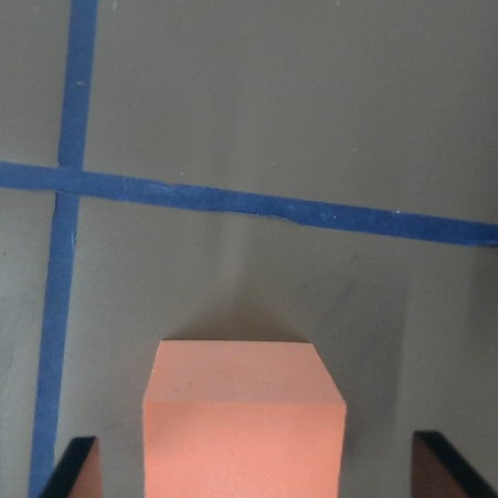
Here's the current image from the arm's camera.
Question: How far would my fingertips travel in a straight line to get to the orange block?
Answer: 0.014 m

